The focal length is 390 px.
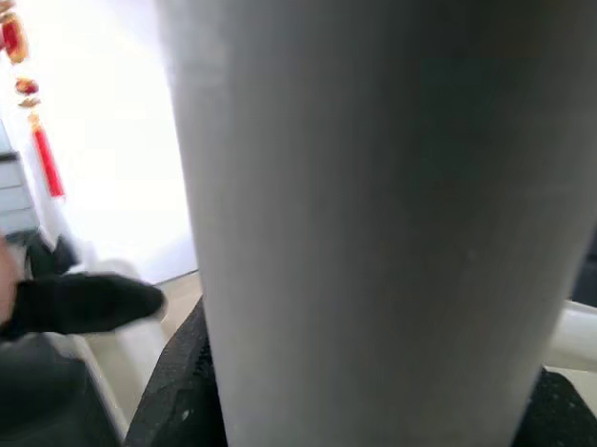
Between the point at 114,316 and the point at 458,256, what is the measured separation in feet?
0.64

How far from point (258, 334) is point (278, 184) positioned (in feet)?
0.08

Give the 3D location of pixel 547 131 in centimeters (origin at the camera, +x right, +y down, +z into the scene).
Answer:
(3.2, -1.2, 4.8)

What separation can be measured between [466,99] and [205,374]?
0.06 meters

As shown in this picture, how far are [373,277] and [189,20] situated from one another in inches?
1.65

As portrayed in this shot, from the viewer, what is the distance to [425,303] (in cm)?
5.3

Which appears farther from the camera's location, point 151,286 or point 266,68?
point 151,286

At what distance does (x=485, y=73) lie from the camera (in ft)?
0.15

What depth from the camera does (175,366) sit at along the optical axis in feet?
0.21

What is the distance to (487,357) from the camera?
2.25 inches

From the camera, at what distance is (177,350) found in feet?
0.22

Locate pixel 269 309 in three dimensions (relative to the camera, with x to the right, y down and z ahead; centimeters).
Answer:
(-0.4, 1.3, 5.7)

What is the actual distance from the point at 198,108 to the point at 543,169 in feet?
0.15

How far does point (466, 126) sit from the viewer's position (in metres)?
0.05

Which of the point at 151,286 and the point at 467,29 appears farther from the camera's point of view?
the point at 151,286

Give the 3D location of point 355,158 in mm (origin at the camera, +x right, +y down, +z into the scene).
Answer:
(7, -8, 49)

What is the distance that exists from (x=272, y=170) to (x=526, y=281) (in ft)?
0.13

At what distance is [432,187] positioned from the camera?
49 millimetres

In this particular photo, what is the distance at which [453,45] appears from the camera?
45mm

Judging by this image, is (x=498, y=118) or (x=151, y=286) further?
(x=151, y=286)

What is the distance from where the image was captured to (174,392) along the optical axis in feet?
0.20
